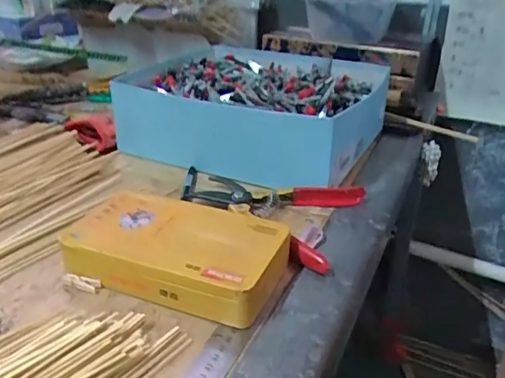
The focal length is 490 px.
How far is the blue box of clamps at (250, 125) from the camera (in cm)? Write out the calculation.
Opposite edges: (110, 93), (383, 127)
Physical size across the line of sight ~ 38.8 cm
Size in the image = sqrt((383 - 110)**2 + (127 - 93)**2) = 275 px
Depth = focal length * physical size / size in the image = 490 * 38.8 / 275 = 69.1 cm
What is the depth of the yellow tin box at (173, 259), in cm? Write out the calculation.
Opposite edges: (67, 228), (273, 288)
Physical size across the line of sight ~ 19.2 cm
Size in the image = sqrt((273 - 67)**2 + (288 - 228)**2) = 215 px
Depth = focal length * physical size / size in the image = 490 * 19.2 / 215 = 43.8 cm
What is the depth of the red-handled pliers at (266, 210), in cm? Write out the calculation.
Opposite edges: (181, 197), (330, 268)
Physical size across the line of sight ~ 17.6 cm
Size in the image = sqrt((330 - 181)**2 + (268 - 197)**2) = 165 px
Depth = focal length * physical size / size in the image = 490 * 17.6 / 165 = 52.3 cm
